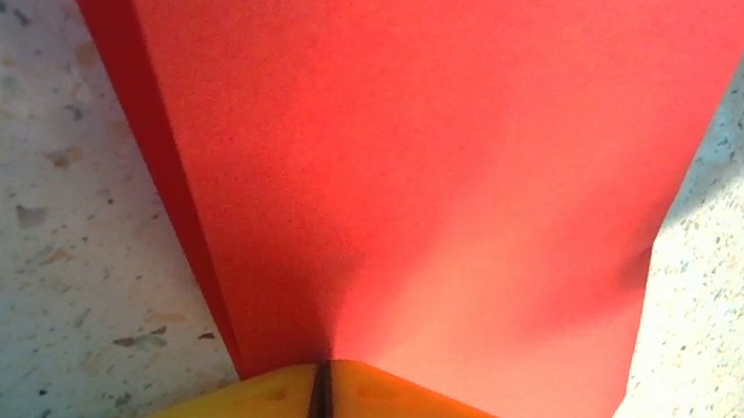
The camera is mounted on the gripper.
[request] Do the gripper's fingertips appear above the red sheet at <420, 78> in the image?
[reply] No.
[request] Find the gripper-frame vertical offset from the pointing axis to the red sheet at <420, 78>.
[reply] 5.0 centimetres up.
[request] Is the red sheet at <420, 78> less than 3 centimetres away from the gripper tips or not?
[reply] No.
